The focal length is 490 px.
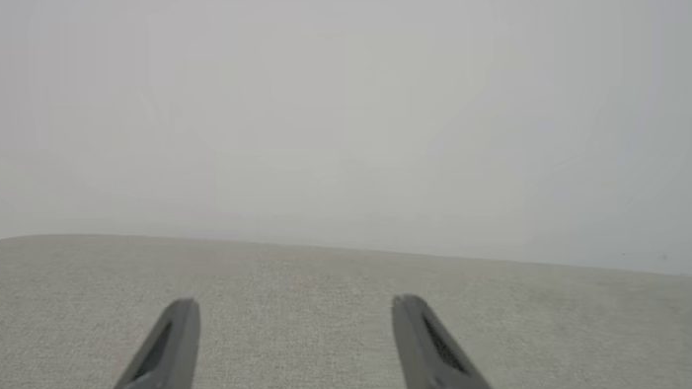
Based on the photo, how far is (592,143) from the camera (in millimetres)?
685

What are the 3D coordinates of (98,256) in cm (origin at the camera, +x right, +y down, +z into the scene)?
(-22.9, 5.6, 42.7)

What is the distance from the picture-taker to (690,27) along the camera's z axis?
25.34 inches

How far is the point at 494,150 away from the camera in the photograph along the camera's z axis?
666 mm

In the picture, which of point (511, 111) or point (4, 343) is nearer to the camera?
point (4, 343)

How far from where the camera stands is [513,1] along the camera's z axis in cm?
59.6

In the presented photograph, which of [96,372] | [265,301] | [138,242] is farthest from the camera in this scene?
[138,242]

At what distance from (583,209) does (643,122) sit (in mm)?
135

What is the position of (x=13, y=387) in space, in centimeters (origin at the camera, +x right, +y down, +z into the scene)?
(-19.9, 11.5, 26.3)

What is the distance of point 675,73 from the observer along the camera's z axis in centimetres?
66.5

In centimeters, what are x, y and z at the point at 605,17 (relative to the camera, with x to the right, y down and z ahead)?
(30.9, -21.1, 62.2)

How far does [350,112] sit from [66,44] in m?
0.34

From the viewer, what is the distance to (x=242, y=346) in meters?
0.32

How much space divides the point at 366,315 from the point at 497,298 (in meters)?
0.11

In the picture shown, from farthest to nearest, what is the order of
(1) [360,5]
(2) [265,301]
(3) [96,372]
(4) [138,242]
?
(1) [360,5] > (4) [138,242] > (2) [265,301] > (3) [96,372]

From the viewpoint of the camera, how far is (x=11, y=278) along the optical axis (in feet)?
1.26

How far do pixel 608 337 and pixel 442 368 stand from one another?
1.087 feet

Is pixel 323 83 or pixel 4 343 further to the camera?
pixel 323 83

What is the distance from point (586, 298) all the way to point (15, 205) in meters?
0.65

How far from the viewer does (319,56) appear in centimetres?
58.3

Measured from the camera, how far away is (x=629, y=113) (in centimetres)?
67.6

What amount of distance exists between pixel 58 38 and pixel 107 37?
5.4cm

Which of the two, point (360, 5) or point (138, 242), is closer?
point (138, 242)
